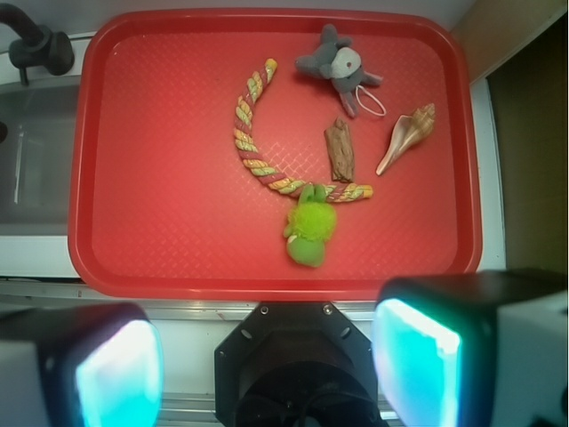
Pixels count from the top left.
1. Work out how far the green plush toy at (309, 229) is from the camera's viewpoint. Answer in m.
0.260
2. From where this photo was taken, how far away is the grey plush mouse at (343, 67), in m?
0.273
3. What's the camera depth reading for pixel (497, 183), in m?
0.306
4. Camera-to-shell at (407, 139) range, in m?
0.285
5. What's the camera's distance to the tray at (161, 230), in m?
0.292
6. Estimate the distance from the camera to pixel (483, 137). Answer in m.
0.309
